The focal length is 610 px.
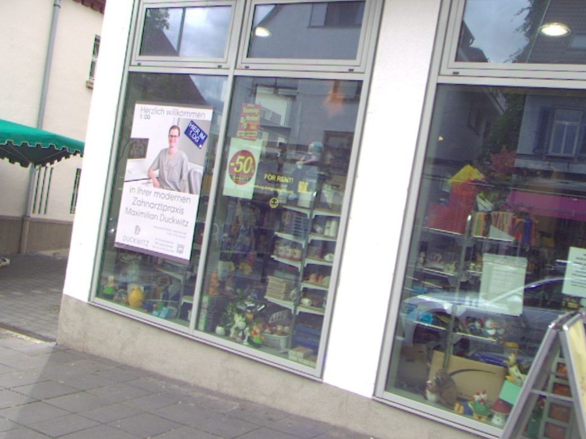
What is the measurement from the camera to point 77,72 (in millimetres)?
13068

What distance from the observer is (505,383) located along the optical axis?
7.72 metres

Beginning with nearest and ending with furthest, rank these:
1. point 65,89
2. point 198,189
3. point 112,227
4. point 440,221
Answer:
1. point 440,221
2. point 198,189
3. point 112,227
4. point 65,89

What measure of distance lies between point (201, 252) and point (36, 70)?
864 cm

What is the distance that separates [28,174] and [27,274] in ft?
8.17

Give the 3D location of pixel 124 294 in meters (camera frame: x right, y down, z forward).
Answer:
(-3.32, 1.42, 12.07)

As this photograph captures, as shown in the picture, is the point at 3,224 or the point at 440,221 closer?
the point at 440,221

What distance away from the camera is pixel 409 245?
4468mm

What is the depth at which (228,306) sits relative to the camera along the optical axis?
1160cm

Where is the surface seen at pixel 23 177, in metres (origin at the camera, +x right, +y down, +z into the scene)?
(-5.37, -0.79, 12.35)

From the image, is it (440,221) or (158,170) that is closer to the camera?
(440,221)

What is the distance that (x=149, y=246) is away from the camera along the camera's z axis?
232 inches

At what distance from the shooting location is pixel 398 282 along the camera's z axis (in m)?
4.48

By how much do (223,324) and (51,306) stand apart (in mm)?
2560

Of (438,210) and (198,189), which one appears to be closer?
(438,210)

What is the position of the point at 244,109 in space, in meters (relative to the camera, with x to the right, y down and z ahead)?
(-2.05, -4.44, 26.09)

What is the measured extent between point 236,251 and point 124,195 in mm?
15132

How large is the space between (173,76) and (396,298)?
9.73 feet

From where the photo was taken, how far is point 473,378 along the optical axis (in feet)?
25.7

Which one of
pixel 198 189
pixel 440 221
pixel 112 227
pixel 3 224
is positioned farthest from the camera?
pixel 3 224

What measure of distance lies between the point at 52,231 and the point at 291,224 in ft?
41.7

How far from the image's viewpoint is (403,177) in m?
4.56

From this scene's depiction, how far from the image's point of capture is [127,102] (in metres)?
6.15
